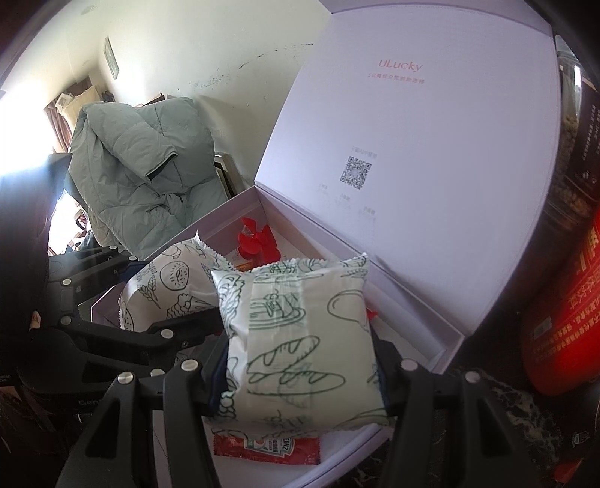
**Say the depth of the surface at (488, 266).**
About 8.5 cm

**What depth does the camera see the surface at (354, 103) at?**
About 13.4 cm

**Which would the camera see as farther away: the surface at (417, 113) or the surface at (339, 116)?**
The surface at (339, 116)

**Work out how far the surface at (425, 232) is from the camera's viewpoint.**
About 11.0 cm

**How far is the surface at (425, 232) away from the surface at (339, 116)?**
About 10.3 cm

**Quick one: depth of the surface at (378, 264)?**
About 13.4 cm

